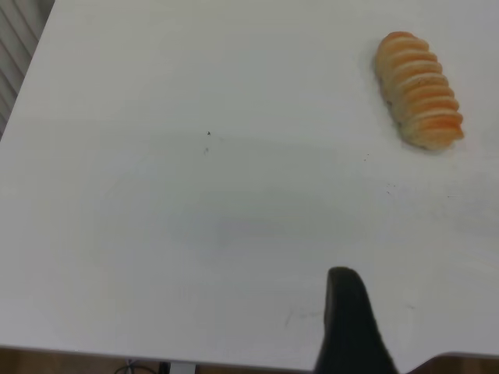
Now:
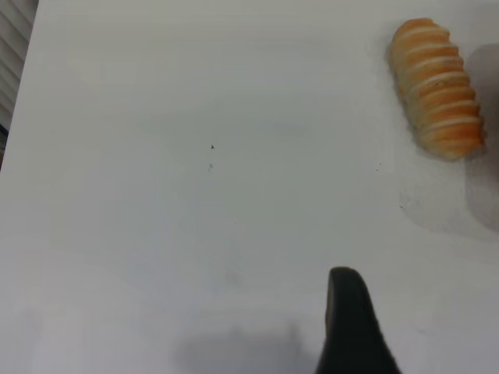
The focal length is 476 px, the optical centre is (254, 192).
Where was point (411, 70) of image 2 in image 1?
[395, 72]
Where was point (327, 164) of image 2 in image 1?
[317, 152]
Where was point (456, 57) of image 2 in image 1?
[435, 62]
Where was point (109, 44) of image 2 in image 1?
[115, 42]
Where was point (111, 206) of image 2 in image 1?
[104, 180]
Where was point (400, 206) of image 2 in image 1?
[387, 191]
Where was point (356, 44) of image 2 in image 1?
[344, 54]
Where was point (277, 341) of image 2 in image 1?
[266, 311]
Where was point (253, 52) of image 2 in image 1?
[249, 56]
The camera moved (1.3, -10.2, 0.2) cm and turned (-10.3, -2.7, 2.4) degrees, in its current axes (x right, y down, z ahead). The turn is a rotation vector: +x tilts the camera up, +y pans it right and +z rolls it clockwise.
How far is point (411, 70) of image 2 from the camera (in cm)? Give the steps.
In image 1: (395, 72)
Lens distortion: small
Without the rotation = (395, 72) rotated by (10.3, 2.7, -2.4) degrees = (423, -34)
Disparity in y = -34 − 70 = -104 px
Pixels from centre = -34 − 192 = -226 px
Depth = (focal length × move down − pixels from centre × move ahead) ÷ disparity = (476 × (-10.2) − (-226) × 0.2) ÷ (-104) = (-4855.2 − (-45.2)) ÷ (-104) = -4810 ÷ (-104) = 46.2 cm
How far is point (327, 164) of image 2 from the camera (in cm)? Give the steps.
In image 1: (317, 152)
Lens distortion: small
Without the rotation = (317, 152) rotated by (10.3, 2.7, -2.4) degrees = (339, 60)
Disparity in y = 60 − 164 = -104 px
Pixels from centre = 60 − 192 = -132 px
Depth = (focal length × move down − pixels from centre × move ahead) ÷ disparity = (476 × (-10.2) − (-132) × 0.2) ÷ (-104) = (-4855.2 − (-26.4)) ÷ (-104) = -4828.8 ÷ (-104) = 46.4 cm
